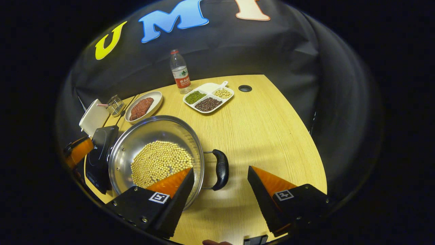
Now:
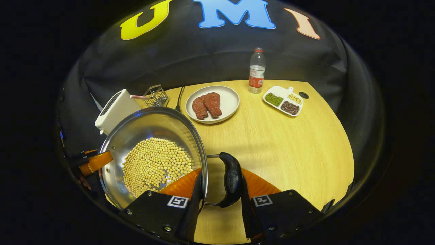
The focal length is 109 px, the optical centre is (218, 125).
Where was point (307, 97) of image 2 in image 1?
[249, 90]
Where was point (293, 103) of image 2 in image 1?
[217, 99]
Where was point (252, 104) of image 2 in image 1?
[173, 105]
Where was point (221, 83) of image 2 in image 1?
[164, 88]
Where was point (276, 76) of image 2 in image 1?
[216, 73]
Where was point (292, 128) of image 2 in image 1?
[198, 127]
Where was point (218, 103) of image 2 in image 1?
[147, 106]
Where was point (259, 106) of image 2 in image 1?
[179, 106]
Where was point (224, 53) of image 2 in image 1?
[161, 60]
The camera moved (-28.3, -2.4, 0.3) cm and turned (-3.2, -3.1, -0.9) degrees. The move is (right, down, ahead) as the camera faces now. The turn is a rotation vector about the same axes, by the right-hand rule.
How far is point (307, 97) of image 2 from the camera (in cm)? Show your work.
In image 1: (249, 90)
Lens distortion: too large to triangulate
Estimated depth ≈ 37.5 cm
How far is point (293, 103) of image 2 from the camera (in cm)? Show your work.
In image 1: (217, 99)
Lens distortion: too large to triangulate
Estimated depth ≈ 34.8 cm
